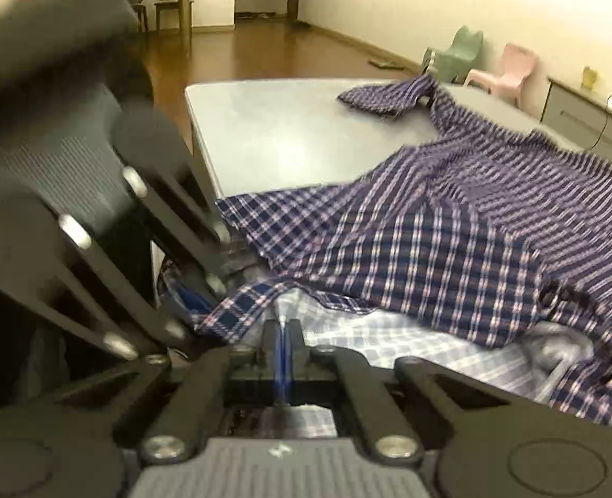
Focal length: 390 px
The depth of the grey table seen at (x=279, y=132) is 51.8 cm.
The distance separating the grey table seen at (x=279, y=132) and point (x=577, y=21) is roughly 212.0 cm.
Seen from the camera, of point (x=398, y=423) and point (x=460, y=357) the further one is point (x=460, y=357).
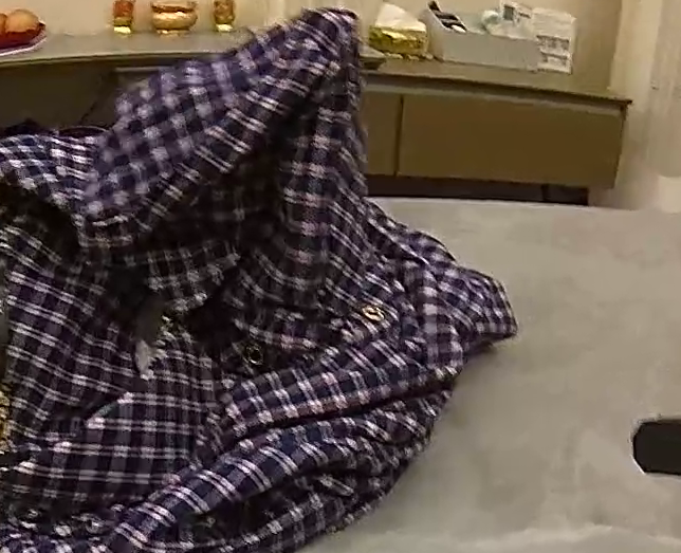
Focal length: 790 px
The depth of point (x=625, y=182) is 198.4 cm.
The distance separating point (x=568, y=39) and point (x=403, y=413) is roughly 192.5 cm.
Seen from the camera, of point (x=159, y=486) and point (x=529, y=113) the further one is point (x=529, y=113).
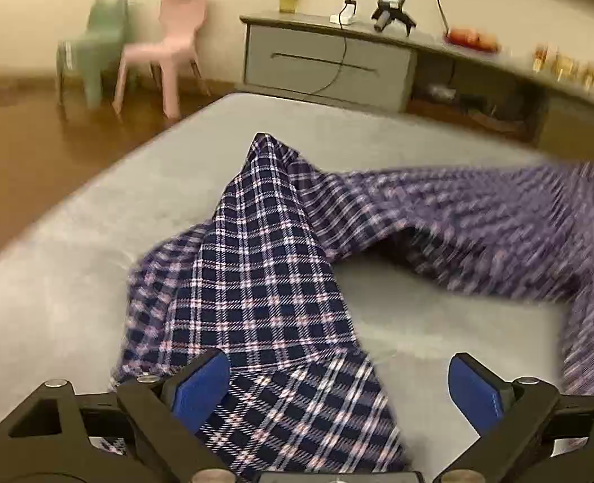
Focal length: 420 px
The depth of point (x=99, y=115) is 172.2 cm.
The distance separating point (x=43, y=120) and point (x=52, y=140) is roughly 30.5 cm.
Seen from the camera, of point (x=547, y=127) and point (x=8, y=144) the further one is point (x=8, y=144).
